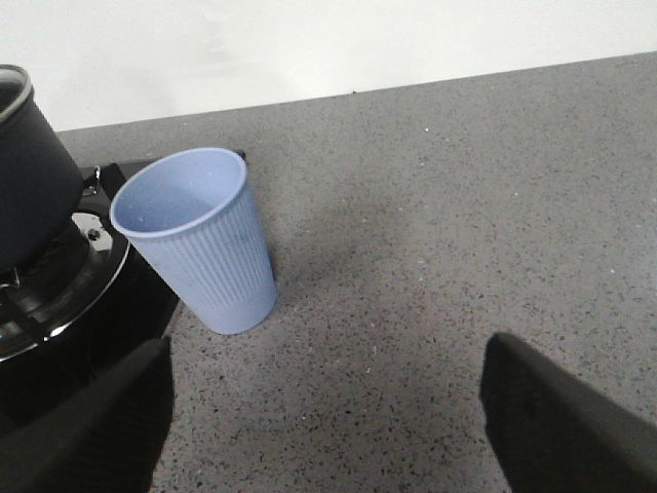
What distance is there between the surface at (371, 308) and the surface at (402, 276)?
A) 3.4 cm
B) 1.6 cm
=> A
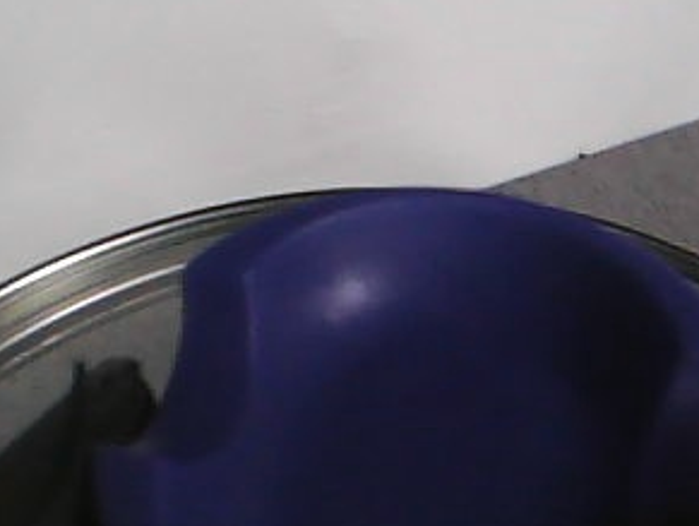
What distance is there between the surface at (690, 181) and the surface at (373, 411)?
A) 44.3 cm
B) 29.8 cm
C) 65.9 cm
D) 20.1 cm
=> A
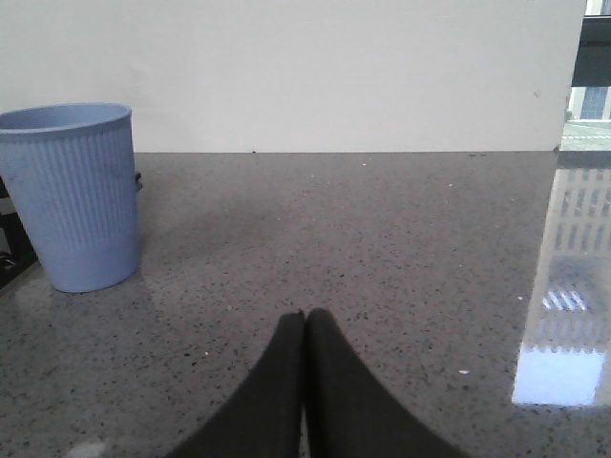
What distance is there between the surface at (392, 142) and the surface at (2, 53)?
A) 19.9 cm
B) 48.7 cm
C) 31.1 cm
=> B
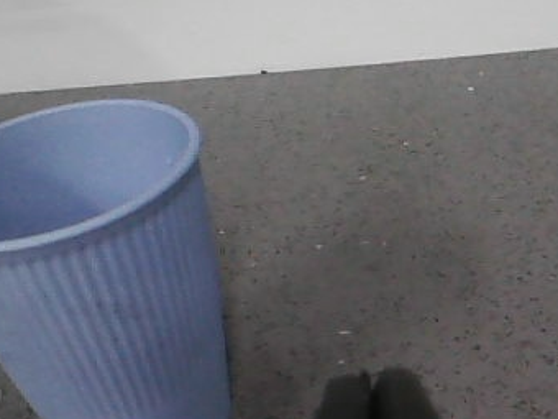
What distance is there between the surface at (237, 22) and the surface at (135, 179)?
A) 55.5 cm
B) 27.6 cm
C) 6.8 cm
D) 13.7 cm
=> B
